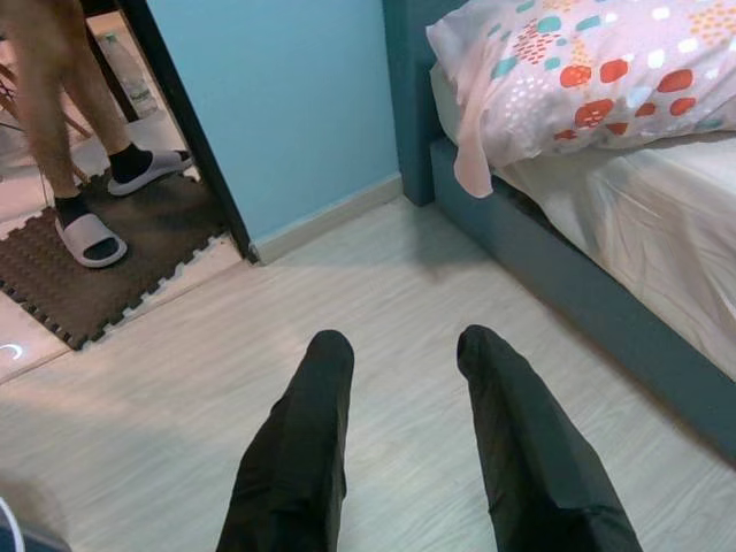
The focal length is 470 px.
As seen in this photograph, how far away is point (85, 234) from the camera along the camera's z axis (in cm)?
123.1

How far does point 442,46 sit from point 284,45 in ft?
0.984

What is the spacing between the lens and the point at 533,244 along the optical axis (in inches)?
35.46

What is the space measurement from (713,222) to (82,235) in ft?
4.376

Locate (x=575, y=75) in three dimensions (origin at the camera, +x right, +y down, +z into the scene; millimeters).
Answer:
(236, -240, 574)

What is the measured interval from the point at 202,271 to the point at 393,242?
485 mm

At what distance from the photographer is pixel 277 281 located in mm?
1153

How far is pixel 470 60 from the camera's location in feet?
2.261

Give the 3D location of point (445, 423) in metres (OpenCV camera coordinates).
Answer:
(0.125, 0.270, 0.878)

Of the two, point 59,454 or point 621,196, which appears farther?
point 59,454

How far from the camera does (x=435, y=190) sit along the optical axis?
1.187 metres

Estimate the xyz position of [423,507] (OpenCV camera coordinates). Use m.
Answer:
(0.076, 0.381, 0.790)

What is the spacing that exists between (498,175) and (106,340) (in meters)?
0.934

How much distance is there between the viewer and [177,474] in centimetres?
87.6

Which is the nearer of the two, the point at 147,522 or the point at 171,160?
the point at 147,522

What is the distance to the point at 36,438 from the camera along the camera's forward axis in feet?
3.125

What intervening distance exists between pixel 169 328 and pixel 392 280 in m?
0.524

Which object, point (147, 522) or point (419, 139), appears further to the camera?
point (419, 139)

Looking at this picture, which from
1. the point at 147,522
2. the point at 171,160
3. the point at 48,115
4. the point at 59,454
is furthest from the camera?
the point at 171,160

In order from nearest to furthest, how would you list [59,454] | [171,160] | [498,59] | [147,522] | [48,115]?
[498,59] → [147,522] → [59,454] → [48,115] → [171,160]

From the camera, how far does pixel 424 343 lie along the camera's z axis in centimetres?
99.2

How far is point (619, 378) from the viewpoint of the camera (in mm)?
897

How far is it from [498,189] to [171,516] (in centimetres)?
83.9
